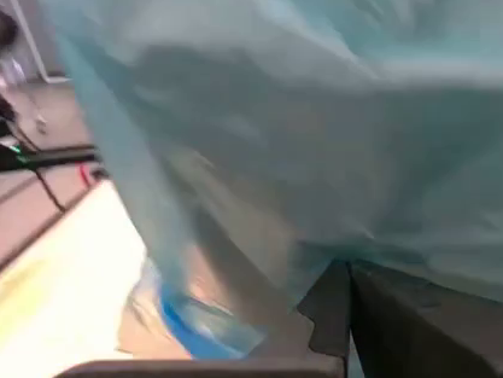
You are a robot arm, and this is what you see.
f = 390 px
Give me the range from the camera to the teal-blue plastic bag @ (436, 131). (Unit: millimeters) 74 millimeters
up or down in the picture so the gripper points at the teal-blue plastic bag up
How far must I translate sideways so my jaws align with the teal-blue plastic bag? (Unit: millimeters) right: 14 millimeters
